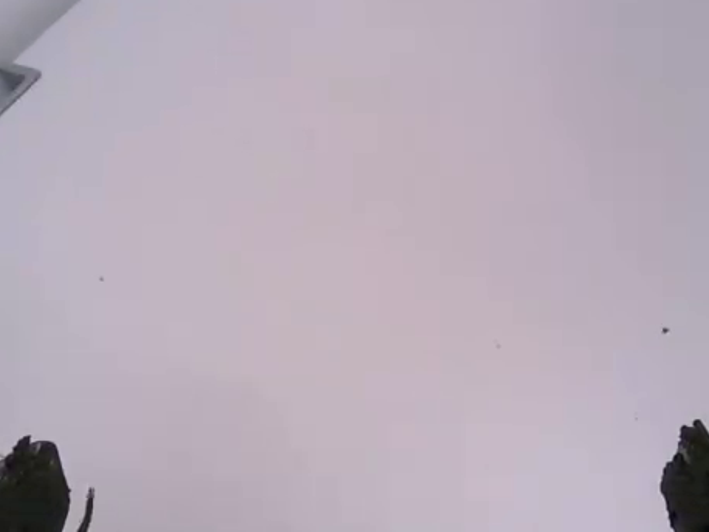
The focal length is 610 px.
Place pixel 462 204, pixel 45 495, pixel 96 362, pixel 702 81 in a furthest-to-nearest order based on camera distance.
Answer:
pixel 702 81, pixel 462 204, pixel 96 362, pixel 45 495

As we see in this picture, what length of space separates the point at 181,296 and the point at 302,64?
0.515 ft

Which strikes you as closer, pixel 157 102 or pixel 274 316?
pixel 274 316

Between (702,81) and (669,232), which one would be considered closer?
(669,232)

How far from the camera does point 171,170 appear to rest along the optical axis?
12.10 inches

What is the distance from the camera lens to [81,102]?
13.73 inches

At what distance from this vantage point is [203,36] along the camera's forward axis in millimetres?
369

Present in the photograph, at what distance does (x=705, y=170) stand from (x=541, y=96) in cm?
8.4

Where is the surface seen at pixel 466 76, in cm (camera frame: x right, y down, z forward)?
(5.9, -10.1, 31.9)

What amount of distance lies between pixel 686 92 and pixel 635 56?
1.36 inches

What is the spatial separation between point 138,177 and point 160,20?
0.137m

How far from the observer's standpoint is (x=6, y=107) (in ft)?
1.165

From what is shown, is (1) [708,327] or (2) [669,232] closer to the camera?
(1) [708,327]

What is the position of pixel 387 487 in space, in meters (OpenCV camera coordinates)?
(0.011, 0.076, 0.209)

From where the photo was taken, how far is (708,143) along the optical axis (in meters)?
0.274

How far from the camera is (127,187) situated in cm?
30.5

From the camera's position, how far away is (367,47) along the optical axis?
13.49 inches

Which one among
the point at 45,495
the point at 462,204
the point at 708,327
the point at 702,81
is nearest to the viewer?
the point at 45,495

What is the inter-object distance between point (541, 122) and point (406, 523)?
0.195 m

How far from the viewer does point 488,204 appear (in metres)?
0.270

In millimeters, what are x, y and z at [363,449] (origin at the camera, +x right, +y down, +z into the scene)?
(3, 66, 217)

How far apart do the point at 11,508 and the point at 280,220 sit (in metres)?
0.207

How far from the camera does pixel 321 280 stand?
259 mm
